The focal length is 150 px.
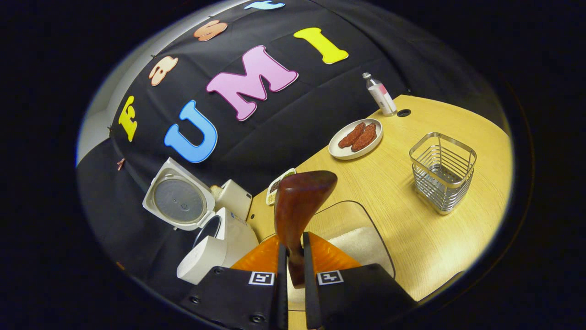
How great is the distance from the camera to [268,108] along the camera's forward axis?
60.3 centimetres

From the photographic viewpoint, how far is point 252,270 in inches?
2.82

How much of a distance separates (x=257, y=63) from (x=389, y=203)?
0.738 metres

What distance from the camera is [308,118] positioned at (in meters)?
0.632

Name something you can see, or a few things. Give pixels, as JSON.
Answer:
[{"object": "glass dish", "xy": [366, 220]}]

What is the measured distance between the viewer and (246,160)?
2.389 feet

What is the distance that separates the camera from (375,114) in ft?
1.624

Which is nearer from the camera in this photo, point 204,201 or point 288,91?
point 204,201

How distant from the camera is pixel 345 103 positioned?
0.594m

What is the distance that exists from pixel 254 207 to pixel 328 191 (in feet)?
1.999

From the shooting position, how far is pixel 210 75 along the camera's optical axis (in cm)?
48.5

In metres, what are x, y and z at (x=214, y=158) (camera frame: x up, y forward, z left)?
(0.055, 0.703, 0.417)

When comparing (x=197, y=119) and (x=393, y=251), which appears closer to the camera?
(x=393, y=251)

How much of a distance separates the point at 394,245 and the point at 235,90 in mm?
787

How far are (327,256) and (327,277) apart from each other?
0.031 meters

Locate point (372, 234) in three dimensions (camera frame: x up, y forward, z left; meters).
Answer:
(-0.133, 0.208, -0.140)

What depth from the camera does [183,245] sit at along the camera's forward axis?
0.719 m

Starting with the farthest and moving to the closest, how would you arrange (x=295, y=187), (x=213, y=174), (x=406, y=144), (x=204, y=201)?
1. (x=213, y=174)
2. (x=204, y=201)
3. (x=406, y=144)
4. (x=295, y=187)
